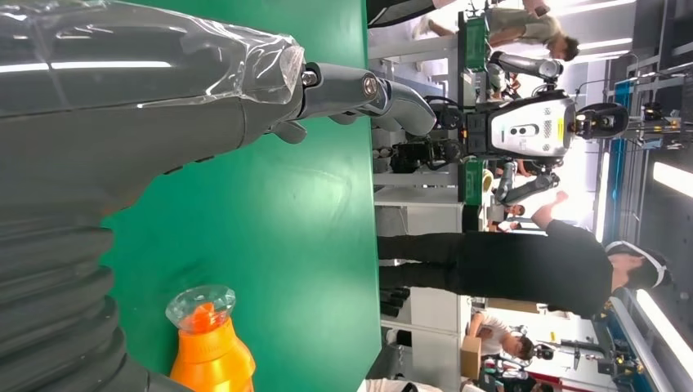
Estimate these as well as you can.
Operator: How far does the point at 122,233 lie from the point of view of this shot?
Robot: 29.5 centimeters
